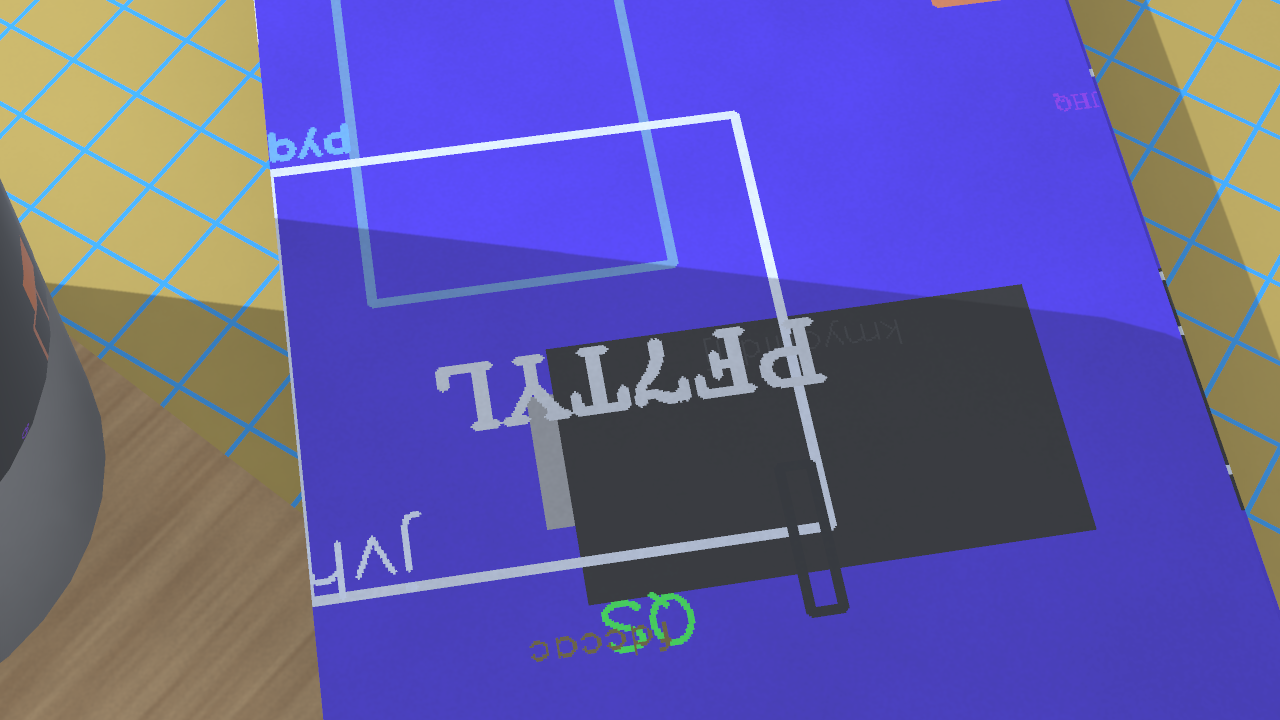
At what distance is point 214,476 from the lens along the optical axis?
34.3 cm

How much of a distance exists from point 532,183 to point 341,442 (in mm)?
55

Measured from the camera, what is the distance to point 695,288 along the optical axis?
0.328 meters

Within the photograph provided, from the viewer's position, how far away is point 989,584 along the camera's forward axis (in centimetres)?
30.3

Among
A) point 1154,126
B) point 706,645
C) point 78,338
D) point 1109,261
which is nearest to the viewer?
point 706,645

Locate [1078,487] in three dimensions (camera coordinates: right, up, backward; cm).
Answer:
(6.6, -1.9, -31.1)

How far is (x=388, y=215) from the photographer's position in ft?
1.096

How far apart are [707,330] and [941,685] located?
0.067m

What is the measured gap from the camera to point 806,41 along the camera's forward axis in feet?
1.158

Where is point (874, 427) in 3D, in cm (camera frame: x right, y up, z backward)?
(3.6, -1.0, -31.6)

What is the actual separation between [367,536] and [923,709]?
3.34 inches

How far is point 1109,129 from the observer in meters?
0.345

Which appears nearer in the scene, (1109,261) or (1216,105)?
(1109,261)

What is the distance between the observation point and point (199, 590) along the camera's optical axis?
0.332 meters

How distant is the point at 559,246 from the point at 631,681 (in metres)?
0.075

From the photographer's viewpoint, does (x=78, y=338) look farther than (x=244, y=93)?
No

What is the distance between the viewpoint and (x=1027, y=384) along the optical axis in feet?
1.050

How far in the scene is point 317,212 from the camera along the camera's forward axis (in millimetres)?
334

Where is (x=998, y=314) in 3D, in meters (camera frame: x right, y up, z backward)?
(0.057, 0.007, -0.326)

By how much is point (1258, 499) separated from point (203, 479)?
0.175 metres

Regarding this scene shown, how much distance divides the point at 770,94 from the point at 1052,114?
47mm

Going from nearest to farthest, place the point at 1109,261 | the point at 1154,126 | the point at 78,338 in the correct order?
the point at 1109,261 → the point at 78,338 → the point at 1154,126

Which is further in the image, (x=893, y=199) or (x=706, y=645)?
(x=893, y=199)
